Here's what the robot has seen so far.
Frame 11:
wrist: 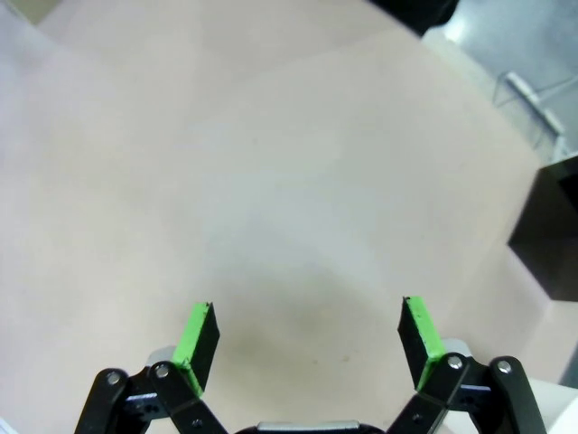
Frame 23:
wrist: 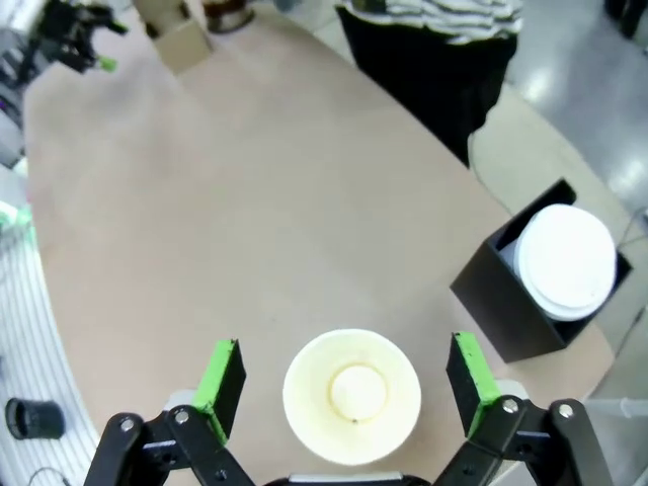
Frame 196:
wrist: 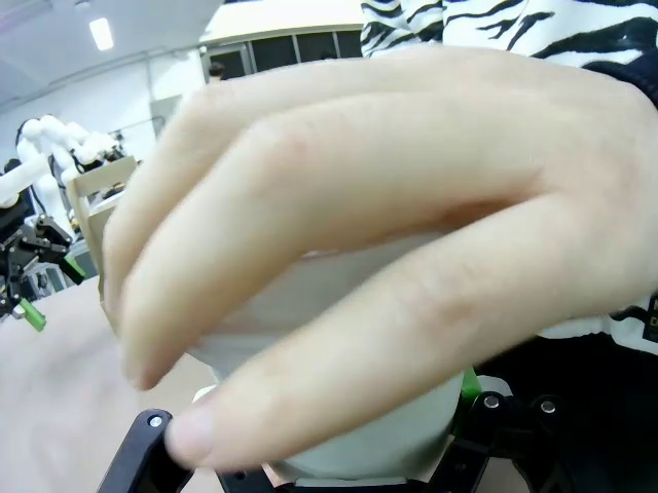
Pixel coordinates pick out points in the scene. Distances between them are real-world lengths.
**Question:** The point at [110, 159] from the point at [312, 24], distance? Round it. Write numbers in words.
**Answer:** five hundred fifty centimetres

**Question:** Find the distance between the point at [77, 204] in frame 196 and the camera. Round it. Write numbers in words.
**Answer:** thirty-seven centimetres

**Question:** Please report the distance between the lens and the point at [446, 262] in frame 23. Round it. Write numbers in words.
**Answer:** forty-two centimetres

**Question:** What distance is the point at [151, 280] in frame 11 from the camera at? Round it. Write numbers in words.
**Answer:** twenty-five centimetres

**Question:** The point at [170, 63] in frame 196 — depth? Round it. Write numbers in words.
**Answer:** five hundred twenty-nine centimetres

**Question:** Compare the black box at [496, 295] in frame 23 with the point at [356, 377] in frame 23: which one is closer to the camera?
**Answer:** the point at [356, 377] in frame 23

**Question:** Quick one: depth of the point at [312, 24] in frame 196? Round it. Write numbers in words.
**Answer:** five hundred eighty-nine centimetres

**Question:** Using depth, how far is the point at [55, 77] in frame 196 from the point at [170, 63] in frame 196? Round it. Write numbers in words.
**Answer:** one hundred ninety-eight centimetres

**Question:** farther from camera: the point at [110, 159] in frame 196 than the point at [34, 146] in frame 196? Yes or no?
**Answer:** yes

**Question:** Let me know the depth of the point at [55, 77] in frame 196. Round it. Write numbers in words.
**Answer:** four hundred two centimetres

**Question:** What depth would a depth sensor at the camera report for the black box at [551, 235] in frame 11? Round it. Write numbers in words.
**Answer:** twenty-three centimetres

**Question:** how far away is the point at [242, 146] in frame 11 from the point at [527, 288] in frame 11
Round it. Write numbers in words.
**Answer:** thirty-three centimetres

